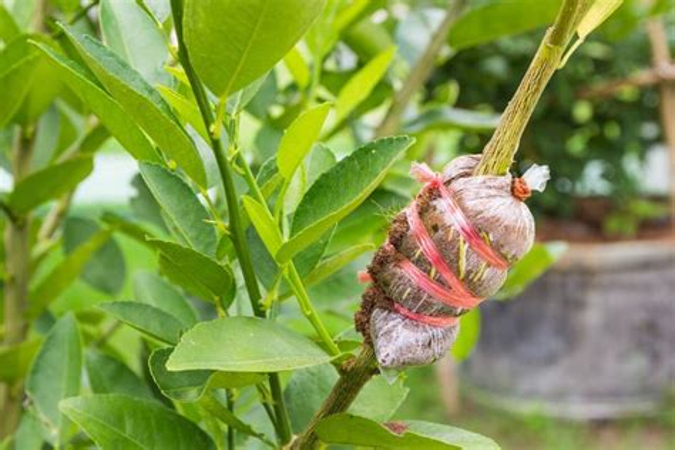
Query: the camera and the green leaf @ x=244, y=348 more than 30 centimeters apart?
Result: Yes
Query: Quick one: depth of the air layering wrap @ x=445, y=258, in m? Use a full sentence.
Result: The estimated depth of the air layering wrap @ x=445, y=258 from the camera is 0.719 meters.
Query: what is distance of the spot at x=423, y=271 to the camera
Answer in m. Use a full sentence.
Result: Relative to the camera, the spot at x=423, y=271 sits at a depth of 0.726 meters.
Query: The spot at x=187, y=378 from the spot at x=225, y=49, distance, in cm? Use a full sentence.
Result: In the real scene, the spot at x=187, y=378 and the spot at x=225, y=49 are separated by 17.4 centimeters, point to point.
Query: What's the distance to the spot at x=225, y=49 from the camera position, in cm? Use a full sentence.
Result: The spot at x=225, y=49 sits 69.9 centimeters from the camera.
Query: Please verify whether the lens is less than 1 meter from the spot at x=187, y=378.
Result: Yes
